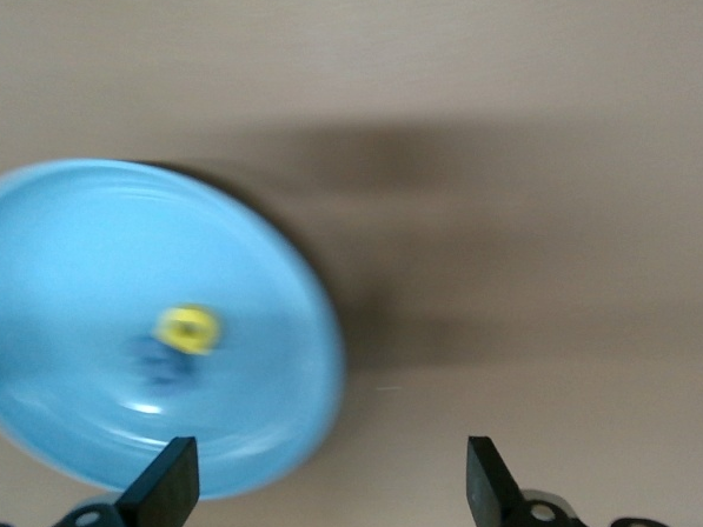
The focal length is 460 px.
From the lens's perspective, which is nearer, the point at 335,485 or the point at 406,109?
the point at 406,109

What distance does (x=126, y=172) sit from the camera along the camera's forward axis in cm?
20.0

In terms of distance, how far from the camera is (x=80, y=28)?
20.1cm

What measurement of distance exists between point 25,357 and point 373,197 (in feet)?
0.684

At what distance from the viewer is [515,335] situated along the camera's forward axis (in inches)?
9.46

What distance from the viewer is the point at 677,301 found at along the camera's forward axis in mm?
228

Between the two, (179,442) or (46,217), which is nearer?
(179,442)

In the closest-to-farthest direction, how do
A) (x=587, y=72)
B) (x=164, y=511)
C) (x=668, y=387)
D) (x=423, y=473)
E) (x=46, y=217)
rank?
(x=164, y=511) < (x=587, y=72) < (x=46, y=217) < (x=668, y=387) < (x=423, y=473)

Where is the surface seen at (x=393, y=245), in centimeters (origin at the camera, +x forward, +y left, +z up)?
(22.6, -2.1, 0.9)

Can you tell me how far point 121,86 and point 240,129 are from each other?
0.056 metres

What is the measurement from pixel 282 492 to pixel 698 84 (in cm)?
31.4

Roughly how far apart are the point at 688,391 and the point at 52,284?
13.75 inches

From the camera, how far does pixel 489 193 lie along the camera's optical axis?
8.44 inches

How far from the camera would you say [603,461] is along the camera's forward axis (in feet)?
0.880

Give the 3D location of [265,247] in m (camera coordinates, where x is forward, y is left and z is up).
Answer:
(0.215, 0.040, 0.007)

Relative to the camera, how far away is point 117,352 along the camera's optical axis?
251 millimetres

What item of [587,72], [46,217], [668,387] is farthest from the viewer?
[668,387]

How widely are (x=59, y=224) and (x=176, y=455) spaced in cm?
14.9

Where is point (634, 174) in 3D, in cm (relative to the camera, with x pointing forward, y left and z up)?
(20.7, -13.1, 4.1)

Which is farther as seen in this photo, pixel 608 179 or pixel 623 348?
pixel 623 348

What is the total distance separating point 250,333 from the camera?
0.789 feet

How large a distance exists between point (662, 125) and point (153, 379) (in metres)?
0.284

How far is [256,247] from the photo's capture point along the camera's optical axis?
218 millimetres
